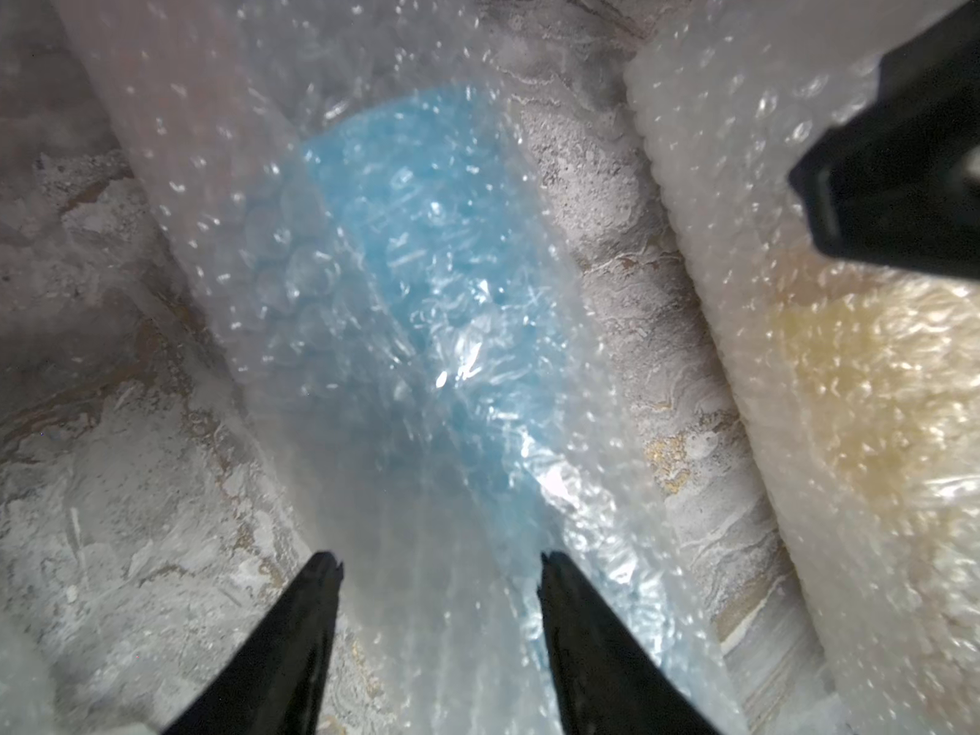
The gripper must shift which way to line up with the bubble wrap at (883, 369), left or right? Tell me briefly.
Going by the photo, right.

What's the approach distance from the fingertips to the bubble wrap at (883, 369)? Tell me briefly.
Something like 49 mm.

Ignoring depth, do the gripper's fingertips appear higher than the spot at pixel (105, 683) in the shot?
Yes.

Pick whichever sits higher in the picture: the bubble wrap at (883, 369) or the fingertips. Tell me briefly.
The bubble wrap at (883, 369) is higher in the picture.

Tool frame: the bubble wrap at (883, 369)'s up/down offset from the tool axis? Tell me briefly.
It's 26 mm up.

